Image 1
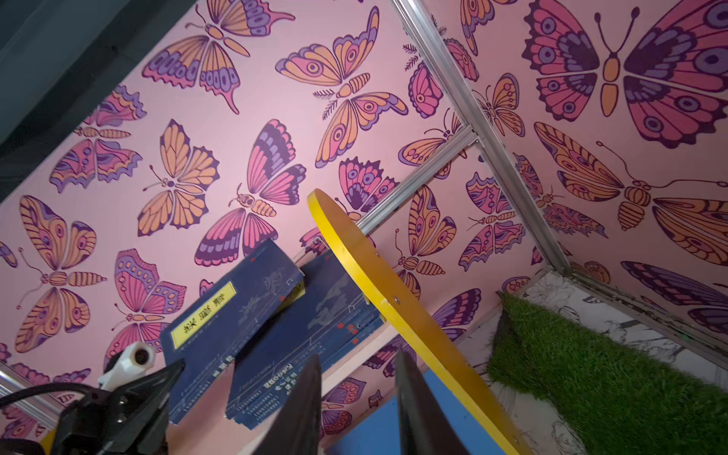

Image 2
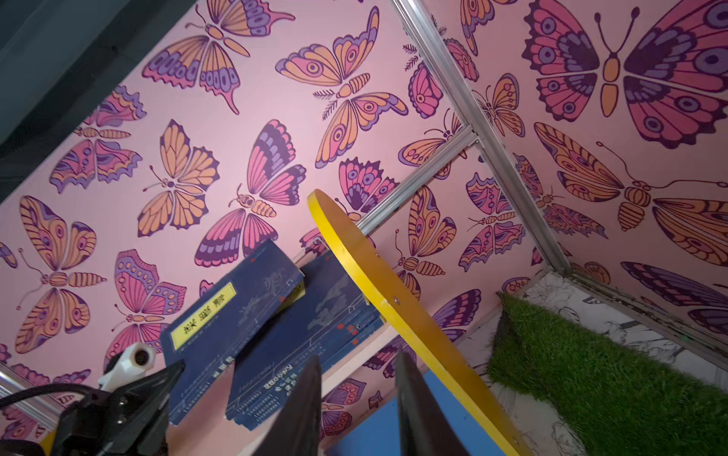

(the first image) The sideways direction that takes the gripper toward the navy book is left.
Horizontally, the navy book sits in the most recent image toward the left.
